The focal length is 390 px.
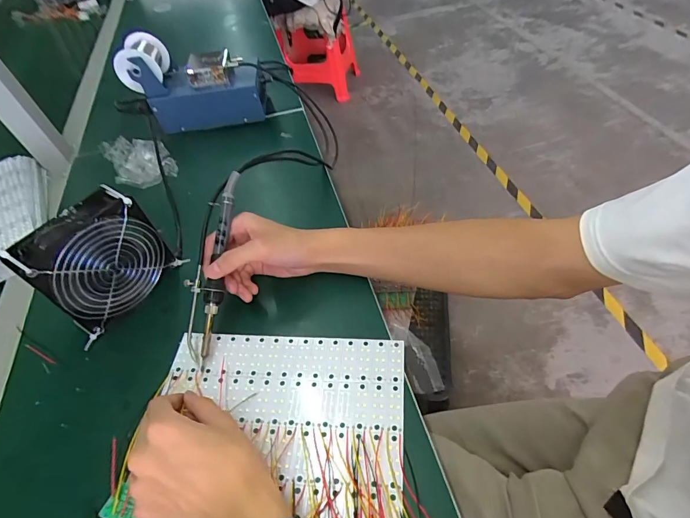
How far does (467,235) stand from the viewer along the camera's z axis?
15.62 inches

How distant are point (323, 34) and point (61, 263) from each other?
2.02m

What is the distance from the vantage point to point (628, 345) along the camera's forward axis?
1.09m

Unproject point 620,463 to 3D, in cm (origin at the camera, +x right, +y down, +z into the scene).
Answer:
(29.6, 21.9, 39.9)

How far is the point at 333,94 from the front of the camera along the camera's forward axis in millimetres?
2175

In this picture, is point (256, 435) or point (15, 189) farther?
point (15, 189)

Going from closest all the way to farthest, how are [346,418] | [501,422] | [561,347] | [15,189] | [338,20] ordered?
[346,418] < [501,422] < [15,189] < [561,347] < [338,20]

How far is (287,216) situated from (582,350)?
0.99m

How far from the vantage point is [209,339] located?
0.41m

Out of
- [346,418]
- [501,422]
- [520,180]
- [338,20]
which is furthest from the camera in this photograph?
[338,20]

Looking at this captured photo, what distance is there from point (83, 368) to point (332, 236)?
11.74 inches

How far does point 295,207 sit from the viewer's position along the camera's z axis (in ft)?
2.07

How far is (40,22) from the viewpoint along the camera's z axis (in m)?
1.32

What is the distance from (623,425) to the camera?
16.80 inches

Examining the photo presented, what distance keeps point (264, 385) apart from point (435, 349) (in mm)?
862

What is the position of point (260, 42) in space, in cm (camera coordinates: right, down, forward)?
(-22.6, -58.7, 108.8)

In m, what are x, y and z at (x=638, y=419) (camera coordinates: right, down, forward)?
(0.334, 0.183, 0.423)

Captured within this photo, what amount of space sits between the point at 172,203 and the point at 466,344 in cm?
93.3

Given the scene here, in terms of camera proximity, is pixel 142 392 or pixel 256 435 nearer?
pixel 256 435

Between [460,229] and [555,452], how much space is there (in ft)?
1.03

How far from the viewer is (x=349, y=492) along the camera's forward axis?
1.049 feet

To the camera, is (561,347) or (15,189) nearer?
(15,189)

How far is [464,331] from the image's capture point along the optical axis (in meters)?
1.21
